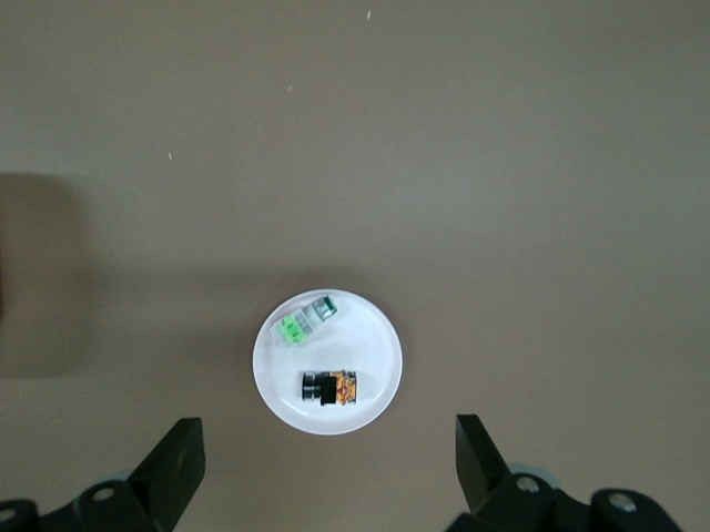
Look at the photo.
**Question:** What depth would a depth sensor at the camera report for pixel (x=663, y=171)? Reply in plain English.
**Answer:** From where the picture was taken, pixel (x=663, y=171) is about 52.3 cm away.

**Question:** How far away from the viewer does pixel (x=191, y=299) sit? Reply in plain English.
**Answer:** In camera coordinates, pixel (x=191, y=299) has a depth of 53.4 cm.

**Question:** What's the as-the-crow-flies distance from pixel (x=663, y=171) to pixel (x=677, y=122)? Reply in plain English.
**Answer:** In the real scene, pixel (x=663, y=171) and pixel (x=677, y=122) are separated by 6.0 cm, point to point.

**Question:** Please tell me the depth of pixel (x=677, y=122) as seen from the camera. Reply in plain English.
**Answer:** The estimated depth of pixel (x=677, y=122) from the camera is 51.7 cm.

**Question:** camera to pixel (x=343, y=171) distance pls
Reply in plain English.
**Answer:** Pixel (x=343, y=171) has a depth from the camera of 52.1 cm.

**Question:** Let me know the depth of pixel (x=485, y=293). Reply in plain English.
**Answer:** Looking through the camera, pixel (x=485, y=293) is about 53.6 cm away.

